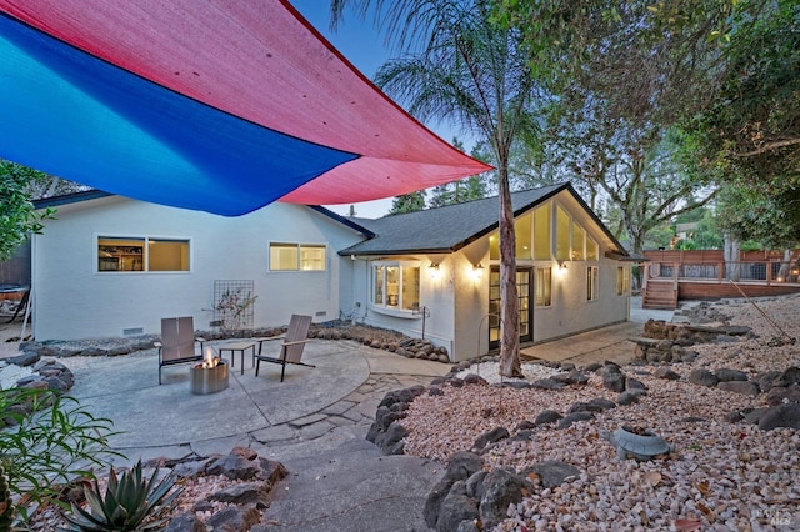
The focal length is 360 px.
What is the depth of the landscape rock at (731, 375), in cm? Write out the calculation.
Edges: (714, 375), (747, 375)
True span ~ 37.0 cm
Span in the image = 747 - 714 = 33 px
Distance from the camera = focal length * true span / span in the image = 360 * 37.0 / 33 = 403.6 cm
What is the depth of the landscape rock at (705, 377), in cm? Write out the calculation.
Edges: (688, 376), (719, 381)
True span ~ 36.5 cm
Span in the image = sqrt((719 - 688)**2 + (381 - 376)**2) = 31 px
Distance from the camera = focal length * true span / span in the image = 360 * 36.5 / 31 = 423.9 cm
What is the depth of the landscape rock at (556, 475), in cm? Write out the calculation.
Edges: (526, 470), (579, 472)
True span ~ 30.4 cm
Span in the image = sqrt((579 - 526)**2 + (472 - 470)**2) = 53 px
Distance from the camera = focal length * true span / span in the image = 360 * 30.4 / 53 = 206.5 cm
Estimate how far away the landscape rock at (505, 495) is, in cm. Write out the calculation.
Edges: (527, 480), (481, 527)
True span ~ 32.7 cm
Span in the image = sqrt((527 - 481)**2 + (527 - 480)**2) = 66 px
Distance from the camera = focal length * true span / span in the image = 360 * 32.7 / 66 = 178.4 cm
